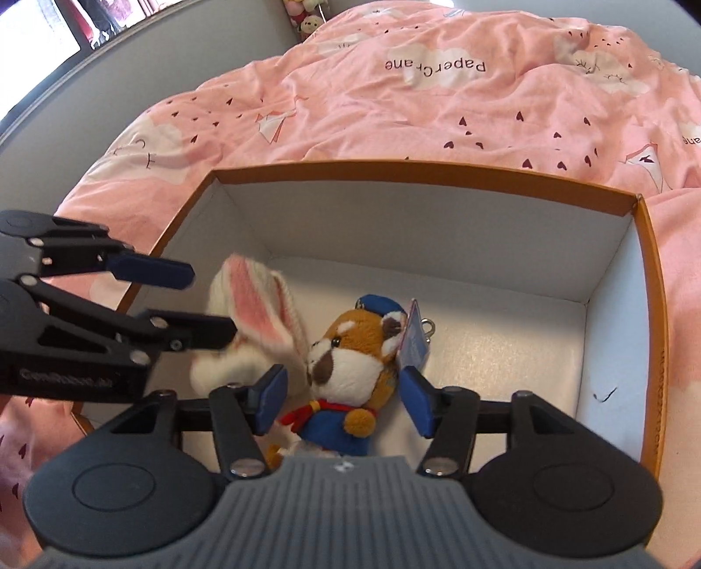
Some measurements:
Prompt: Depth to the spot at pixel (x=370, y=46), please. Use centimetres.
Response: 48.1

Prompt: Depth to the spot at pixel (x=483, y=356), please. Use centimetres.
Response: 21.6

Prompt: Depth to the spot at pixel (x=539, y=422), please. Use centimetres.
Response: 7.2

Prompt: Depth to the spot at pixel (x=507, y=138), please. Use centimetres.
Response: 31.7

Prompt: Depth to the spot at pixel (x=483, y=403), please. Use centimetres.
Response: 9.0

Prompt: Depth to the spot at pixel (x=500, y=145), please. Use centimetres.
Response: 30.9

